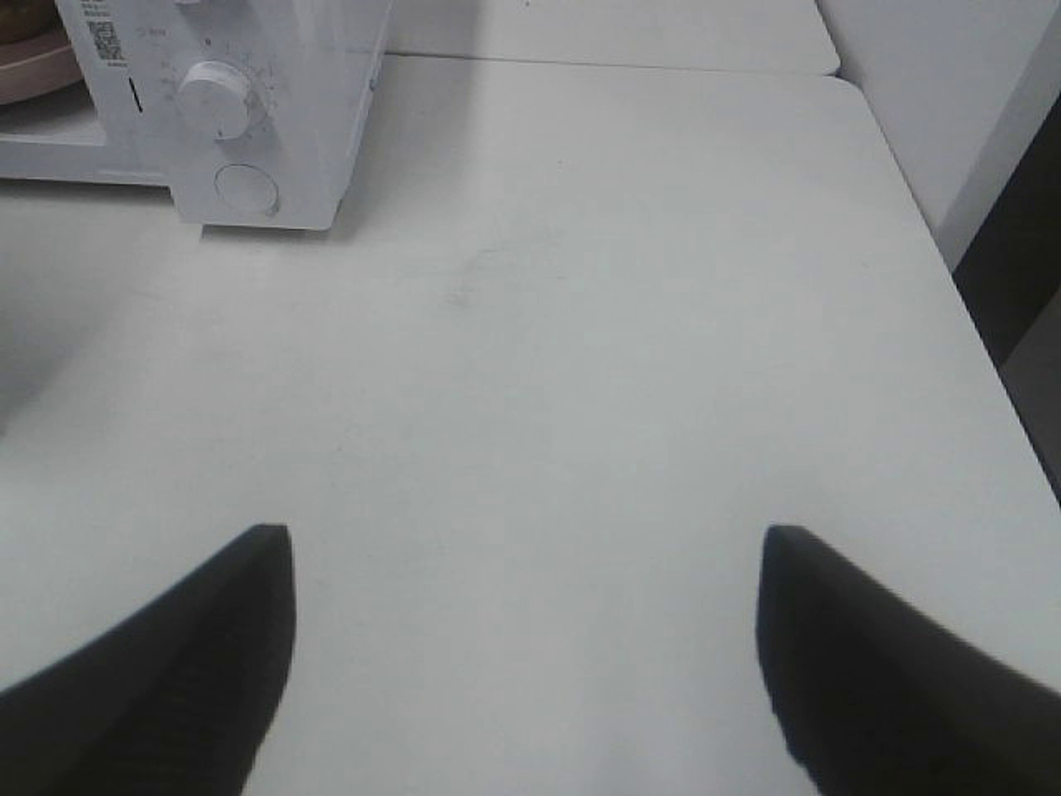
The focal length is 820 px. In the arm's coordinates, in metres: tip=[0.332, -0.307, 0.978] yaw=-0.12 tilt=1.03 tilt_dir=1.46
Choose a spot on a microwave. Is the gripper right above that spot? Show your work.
Microwave: pixel (249, 100)
Where the gripper would land: below the image
Error right in the image ~ -0.143 m
Error up in the image ~ 0.331 m
Image right, in the arm's axes = (cos(yaw), sin(yaw)) = (cos(-0.12), sin(-0.12)) = (0.993, -0.120)
Image up, in the arm's axes = (-sin(yaw), cos(yaw)) = (0.120, 0.993)
Move = error right * image right + error up * image up = -0.143 * (0.993, -0.120) + 0.331 * (0.120, 0.993) = (-0.102, 0.346) m
New position = tip + move = (0.332, -0.307) + (-0.102, 0.346) = (0.230, 0.039) m
Distance to move = sqrt((-0.102)**2 + 0.346**2) = 0.361 m
Lined up (within 0.02 m)? 0.361 >= 0.02, so no
